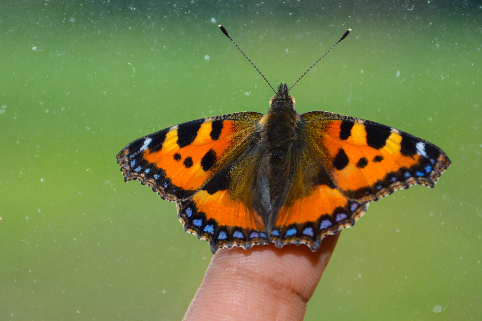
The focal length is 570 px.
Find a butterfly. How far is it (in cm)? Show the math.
Location: (278, 172)
Opposite edges: (126, 177), (449, 165)
Size in pixels = √((449 − 126)² + (177 − 165)²) = 323 px
True size ≈ 4.8 cm
Depth = focal length × true size ÷ size in pixels = 570 × 4.8 ÷ 323 = 8.5 cm
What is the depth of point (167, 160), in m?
0.09
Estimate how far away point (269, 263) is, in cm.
9.0
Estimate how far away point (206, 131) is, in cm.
8.6
